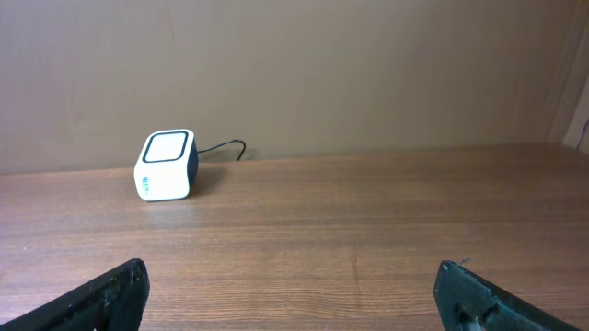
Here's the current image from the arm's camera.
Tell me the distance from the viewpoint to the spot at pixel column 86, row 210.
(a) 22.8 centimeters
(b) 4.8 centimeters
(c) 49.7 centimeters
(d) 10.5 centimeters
c
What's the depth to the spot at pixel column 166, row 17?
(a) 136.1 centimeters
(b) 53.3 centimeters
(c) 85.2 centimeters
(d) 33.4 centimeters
b
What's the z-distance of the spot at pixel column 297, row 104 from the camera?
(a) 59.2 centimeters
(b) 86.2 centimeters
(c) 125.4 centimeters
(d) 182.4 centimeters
a
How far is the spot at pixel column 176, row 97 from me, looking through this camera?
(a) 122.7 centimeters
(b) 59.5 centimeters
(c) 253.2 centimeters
b
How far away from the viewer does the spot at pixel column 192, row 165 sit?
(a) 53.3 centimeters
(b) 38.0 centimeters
a
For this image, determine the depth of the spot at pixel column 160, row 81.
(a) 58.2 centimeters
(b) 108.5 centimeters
a
